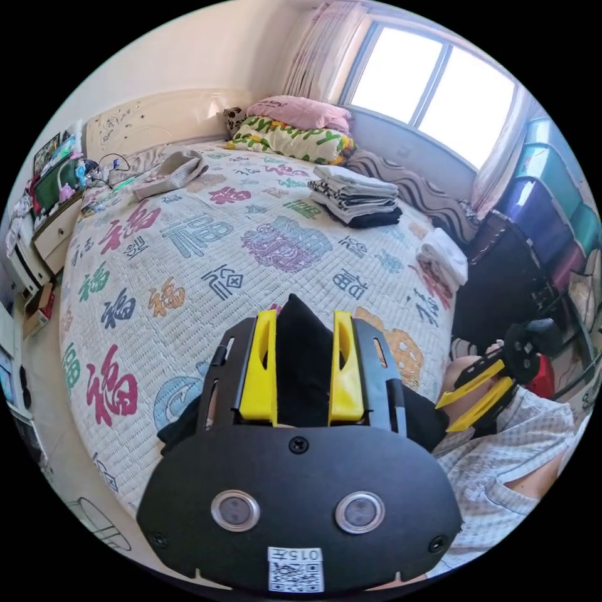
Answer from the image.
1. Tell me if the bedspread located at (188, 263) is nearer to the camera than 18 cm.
No.
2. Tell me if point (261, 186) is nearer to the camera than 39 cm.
No.
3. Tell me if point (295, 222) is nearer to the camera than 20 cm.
No.
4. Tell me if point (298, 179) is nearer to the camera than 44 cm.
No.
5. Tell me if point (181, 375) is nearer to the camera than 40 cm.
Yes.
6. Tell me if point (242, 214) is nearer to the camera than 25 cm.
No.
